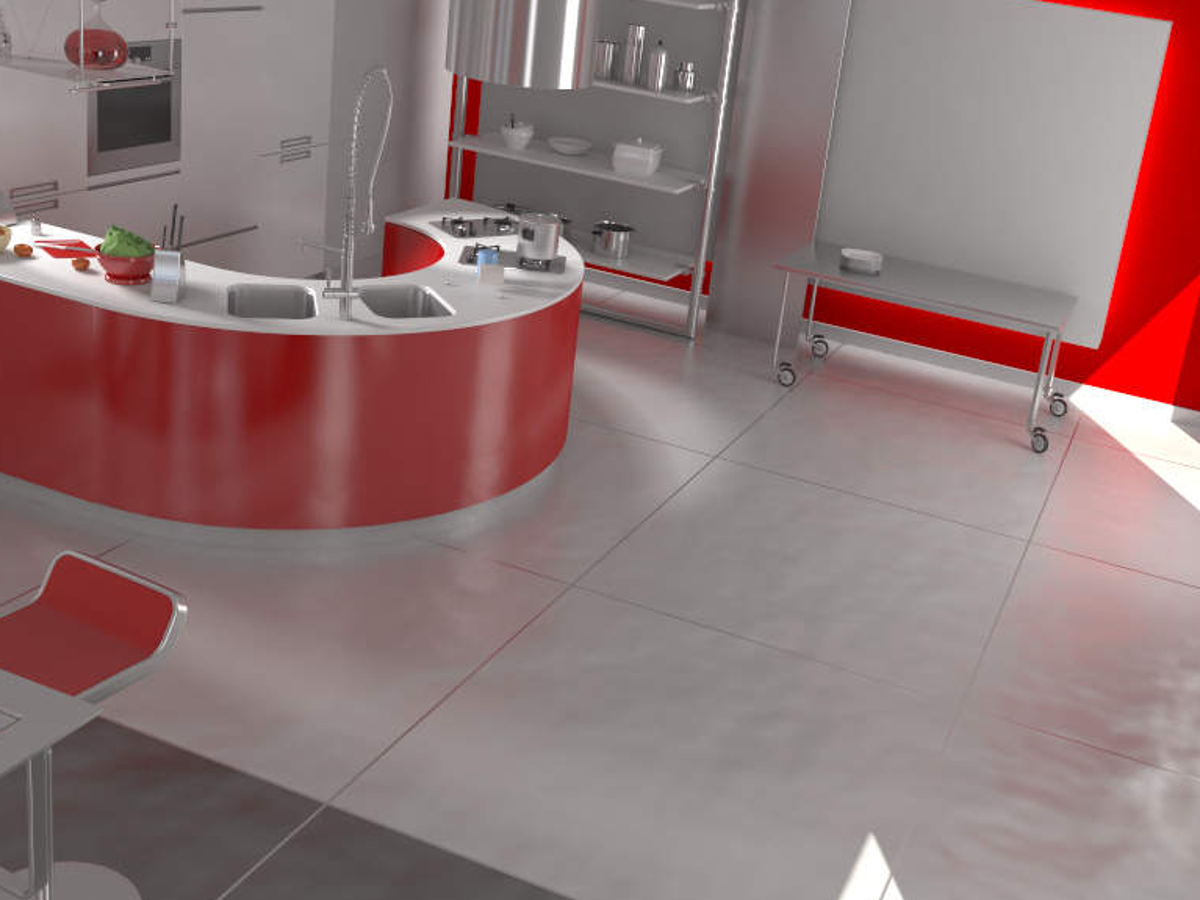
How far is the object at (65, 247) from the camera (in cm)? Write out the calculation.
Endpoints: (41, 249), (93, 248)
Real size ≈ 20.2 cm
Size in pixels = sqrt((93 - 41)^2 + (249 - 248)^2) = 52 px
Focal length ≈ 1390 px
Depth = focal length * real size / size in pixels = 1390 * 20.2 / 52 = 540.0 cm
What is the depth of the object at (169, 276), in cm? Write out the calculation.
Endpoints: (171, 250), (166, 303)
Real size ≈ 19.1 cm
Size in pixels = sqrt((171 - 166)^2 + (303 - 250)^2) = 53 px
Depth = focal length * real size / size in pixels = 1390 * 19.1 / 53 = 500.9 cm
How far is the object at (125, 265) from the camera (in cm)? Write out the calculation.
Endpoints: (97, 257), (154, 265)
Real size ≈ 21.4 cm
Size in pixels = sqrt((154 - 97)^2 + (265 - 257)^2) = 58 px
Depth = focal length * real size / size in pixels = 1390 * 21.4 / 58 = 512.9 cm
